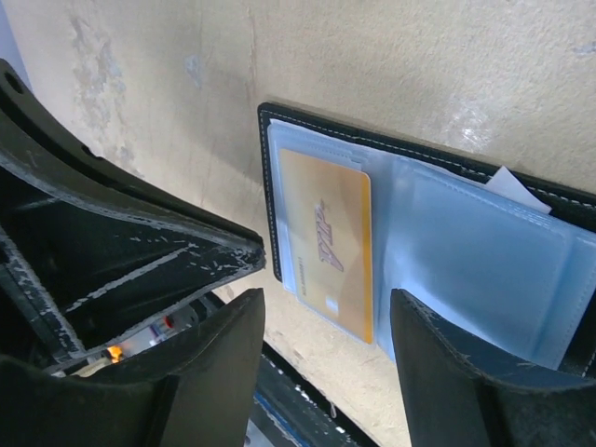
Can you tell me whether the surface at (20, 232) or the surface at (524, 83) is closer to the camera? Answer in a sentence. The surface at (524, 83) is the nearer one.
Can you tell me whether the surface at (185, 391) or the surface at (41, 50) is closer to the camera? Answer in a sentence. The surface at (185, 391) is the nearer one.
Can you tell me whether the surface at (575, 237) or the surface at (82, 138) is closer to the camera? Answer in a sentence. The surface at (575, 237) is the nearer one.
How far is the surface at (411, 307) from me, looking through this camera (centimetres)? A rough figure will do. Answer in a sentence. It's about 11 cm away.
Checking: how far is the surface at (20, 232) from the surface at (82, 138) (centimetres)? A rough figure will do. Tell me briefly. Just about 32 cm.
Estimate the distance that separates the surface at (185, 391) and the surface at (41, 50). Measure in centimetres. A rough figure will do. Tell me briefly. Somewhere around 44 cm.
